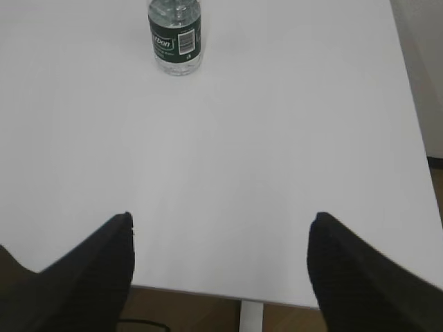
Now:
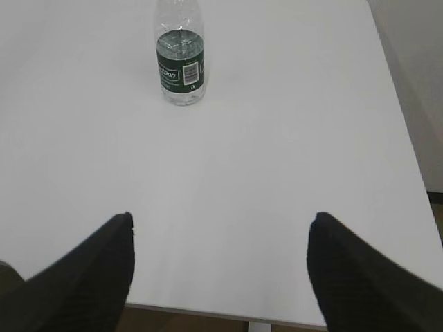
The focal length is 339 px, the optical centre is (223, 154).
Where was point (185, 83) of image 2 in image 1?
[180, 52]
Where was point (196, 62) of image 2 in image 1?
[193, 30]
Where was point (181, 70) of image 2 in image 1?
[176, 38]
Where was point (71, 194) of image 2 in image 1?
[63, 171]
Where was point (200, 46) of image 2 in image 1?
[196, 11]
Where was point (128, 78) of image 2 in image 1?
[119, 43]
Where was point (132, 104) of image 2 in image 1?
[124, 72]
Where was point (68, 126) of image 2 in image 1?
[57, 97]
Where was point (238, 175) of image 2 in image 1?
[235, 153]
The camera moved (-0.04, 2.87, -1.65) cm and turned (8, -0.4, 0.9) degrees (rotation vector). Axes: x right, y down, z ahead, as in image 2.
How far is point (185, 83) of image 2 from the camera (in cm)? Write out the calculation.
In image 1: (180, 52)
Lens distortion: small
Corrected for the turn = (180, 52) rotated by (-8, 0.4, -0.9) degrees = (183, 103)
Shift in y = 103 - 83 = 20 px
Pixels from centre = 103 - 154 = -51 px
Depth = (focal length * move down - pixels from centre * move ahead) / shift = (339 * 2.87 - (-51) * (-1.65)) / 20 = (972.93 - 84.15) / 20 = 888.78 / 20 = 44.4 cm
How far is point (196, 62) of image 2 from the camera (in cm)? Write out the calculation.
In image 1: (193, 30)
Lens distortion: small
Corrected for the turn = (193, 30) rotated by (-8, 0.4, -0.9) degrees = (195, 82)
Shift in y = 82 - 62 = 20 px
Pixels from centre = 82 - 154 = -72 px
Depth = (focal length * move down - pixels from centre * move ahead) / shift = (339 * 2.87 - (-72) * (-1.65)) / 20 = (972.93 - 118.8) / 20 = 854.13 / 20 = 42.7 cm
